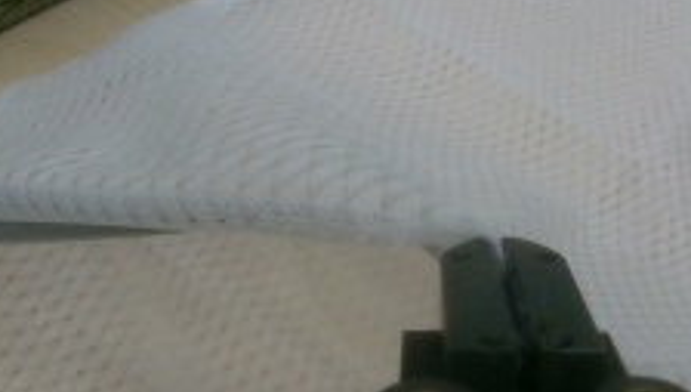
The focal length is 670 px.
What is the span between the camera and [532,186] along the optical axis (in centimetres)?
25.1

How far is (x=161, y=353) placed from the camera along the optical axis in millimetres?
205

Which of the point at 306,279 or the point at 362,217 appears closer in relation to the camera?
the point at 362,217

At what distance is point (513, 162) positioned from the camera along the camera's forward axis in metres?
0.258

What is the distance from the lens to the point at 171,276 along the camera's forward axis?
22.3cm

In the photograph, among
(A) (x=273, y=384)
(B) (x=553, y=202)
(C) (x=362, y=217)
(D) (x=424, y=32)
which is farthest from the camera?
(D) (x=424, y=32)

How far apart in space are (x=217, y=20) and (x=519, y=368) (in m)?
0.253

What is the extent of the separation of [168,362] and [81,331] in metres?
0.028

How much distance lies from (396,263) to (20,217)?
4.45 inches

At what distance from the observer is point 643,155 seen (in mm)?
261

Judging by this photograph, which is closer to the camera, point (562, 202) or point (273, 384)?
point (273, 384)

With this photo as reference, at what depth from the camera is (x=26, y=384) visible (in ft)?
0.653

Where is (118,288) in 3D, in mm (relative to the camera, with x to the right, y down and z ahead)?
(-70, 29, 218)

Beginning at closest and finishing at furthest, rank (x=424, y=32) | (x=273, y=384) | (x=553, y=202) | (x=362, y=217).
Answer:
1. (x=362, y=217)
2. (x=273, y=384)
3. (x=553, y=202)
4. (x=424, y=32)

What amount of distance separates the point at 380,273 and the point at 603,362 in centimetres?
15.5

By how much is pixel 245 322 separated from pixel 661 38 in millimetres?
233

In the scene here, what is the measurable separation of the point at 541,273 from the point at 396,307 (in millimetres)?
125

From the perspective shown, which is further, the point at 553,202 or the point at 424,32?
the point at 424,32

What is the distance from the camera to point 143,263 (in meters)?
0.225

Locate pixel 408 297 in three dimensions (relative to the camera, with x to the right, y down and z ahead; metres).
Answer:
(0.022, 0.034, 0.223)

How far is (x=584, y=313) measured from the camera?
0.276 ft

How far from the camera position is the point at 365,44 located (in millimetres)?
295

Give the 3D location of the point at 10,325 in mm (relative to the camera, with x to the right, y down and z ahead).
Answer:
(-98, 39, 209)
